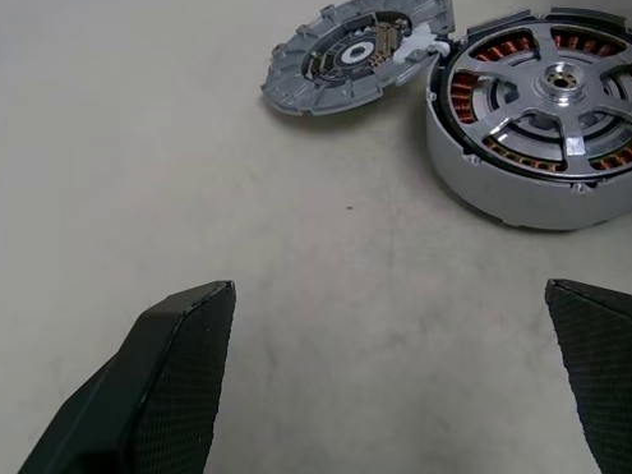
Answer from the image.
Depth to the spoked rotor at (561, 84), please.
Options: 17.6 cm | 10.0 cm
17.6 cm

I want to know how far the surface at (376, 261) is from the camera.
Options: 60.7 cm | 17.9 cm | 33.0 cm
17.9 cm

Determine whether the surface at (252, 249) is located at a distance greater than 26 cm from the camera.
Options: No | Yes
No

If you stretched a string from the spoked rotor at (561, 84) straight to the surface at (252, 249), how long would it be?
Options: 6.5 cm | 24.7 cm | 12.7 cm
12.7 cm

Under 9.6 cm from the camera, the surface at (324, 420)?
Options: Yes | No
No

Quick one: depth of the surface at (424, 339)?
Options: 10.8 cm | 7.3 cm | 15.9 cm
15.9 cm

I'd like the distance from the camera to the surface at (171, 228).
Options: 9.8 cm | 20.7 cm
20.7 cm

Please estimate how far the surface at (326, 166) lies from the surface at (376, 261).
Options: 5.1 cm | 2.9 cm
5.1 cm

